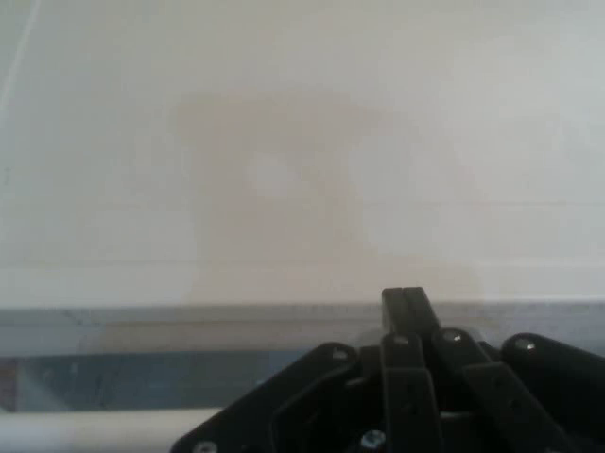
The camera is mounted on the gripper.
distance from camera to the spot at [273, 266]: 27.0 centimetres
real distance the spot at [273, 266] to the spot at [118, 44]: 18.1 centimetres
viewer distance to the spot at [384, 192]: 29.7 centimetres
